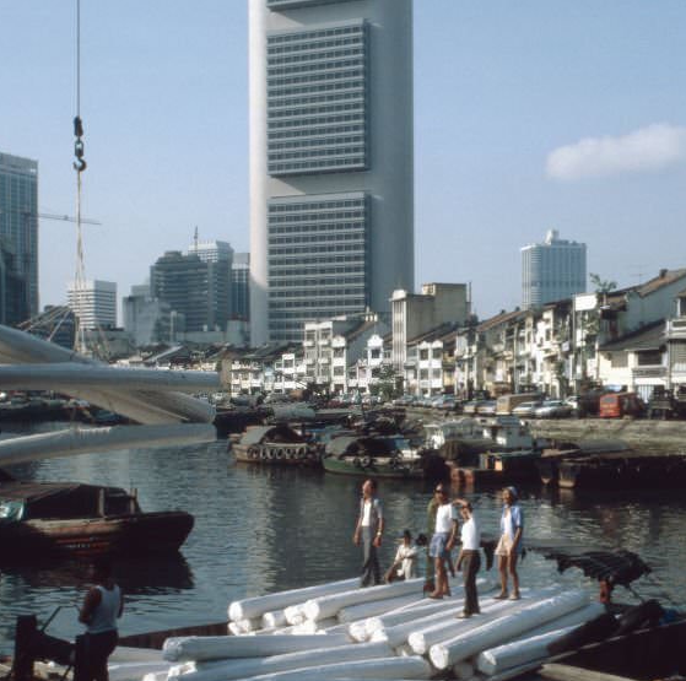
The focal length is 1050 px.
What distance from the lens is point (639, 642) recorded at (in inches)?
595

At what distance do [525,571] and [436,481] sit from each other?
27898mm

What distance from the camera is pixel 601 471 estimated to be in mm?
56534

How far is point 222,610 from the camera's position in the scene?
28.1m

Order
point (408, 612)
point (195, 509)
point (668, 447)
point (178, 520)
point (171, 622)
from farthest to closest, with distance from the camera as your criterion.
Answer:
point (668, 447) > point (195, 509) > point (178, 520) > point (171, 622) > point (408, 612)

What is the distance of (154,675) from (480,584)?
25.9 feet

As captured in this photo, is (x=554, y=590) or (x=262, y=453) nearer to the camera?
(x=554, y=590)

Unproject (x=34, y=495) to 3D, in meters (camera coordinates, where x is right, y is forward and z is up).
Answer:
(-10.86, 36.03, -5.47)

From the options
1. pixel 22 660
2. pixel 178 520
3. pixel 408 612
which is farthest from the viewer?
pixel 178 520

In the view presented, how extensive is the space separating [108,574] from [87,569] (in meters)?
21.6

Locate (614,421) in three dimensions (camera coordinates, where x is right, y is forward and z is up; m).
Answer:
(19.25, 76.13, -5.88)

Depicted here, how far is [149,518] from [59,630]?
30.8 ft

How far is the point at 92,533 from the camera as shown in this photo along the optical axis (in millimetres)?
32975

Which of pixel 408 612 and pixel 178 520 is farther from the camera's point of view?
pixel 178 520

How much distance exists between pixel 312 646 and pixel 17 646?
14.4 ft

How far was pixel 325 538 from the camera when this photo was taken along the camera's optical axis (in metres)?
41.0

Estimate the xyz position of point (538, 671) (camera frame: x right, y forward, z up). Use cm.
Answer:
(248, 1342, -425)

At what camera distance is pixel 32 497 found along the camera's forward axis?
117 feet

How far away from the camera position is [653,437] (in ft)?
230

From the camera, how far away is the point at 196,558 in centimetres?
3611

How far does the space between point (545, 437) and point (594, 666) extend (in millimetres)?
61998

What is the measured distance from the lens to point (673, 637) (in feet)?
51.7

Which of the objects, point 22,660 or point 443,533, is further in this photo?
point 443,533
